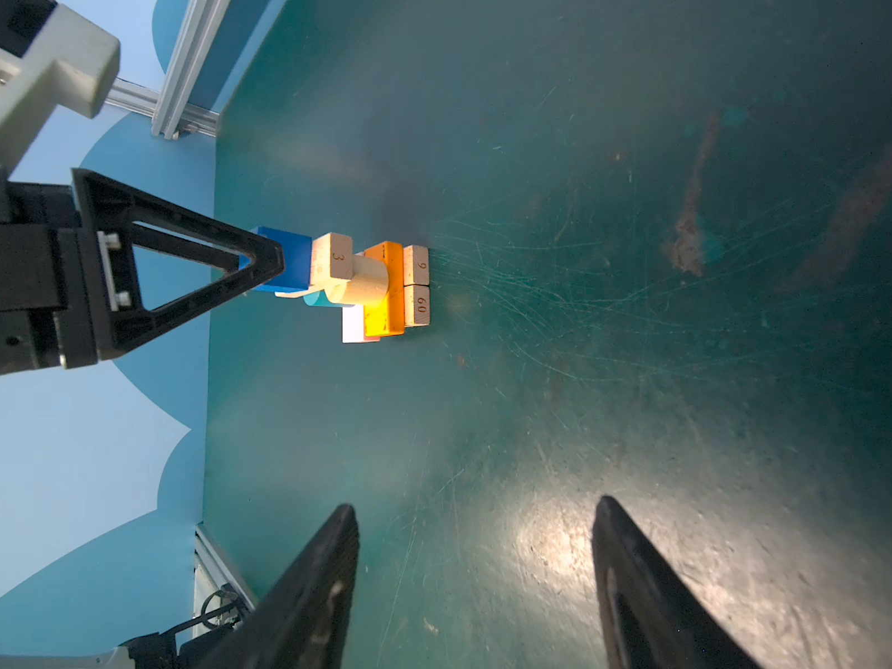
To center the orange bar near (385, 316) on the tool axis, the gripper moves 5.0 cm left and 2.8 cm down.
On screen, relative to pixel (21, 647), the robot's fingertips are higher.
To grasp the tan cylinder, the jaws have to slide left.
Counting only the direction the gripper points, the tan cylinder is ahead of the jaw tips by 15.1 cm.
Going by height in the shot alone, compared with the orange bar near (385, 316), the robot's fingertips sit lower.
